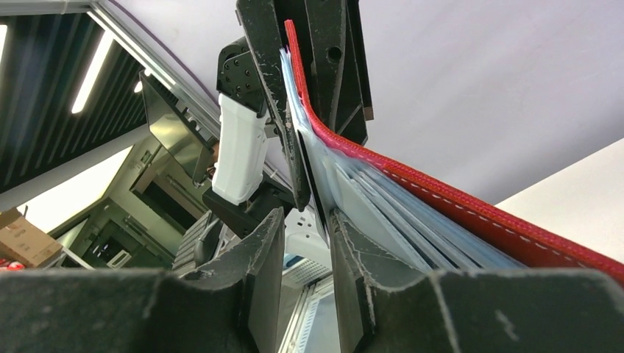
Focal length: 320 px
What's the range from the camera to the red card holder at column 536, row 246? [centimeters] No need to be exact. Number only. -> 9
Is the gripper currently to the right of the red card holder, so that it must move left? -> no
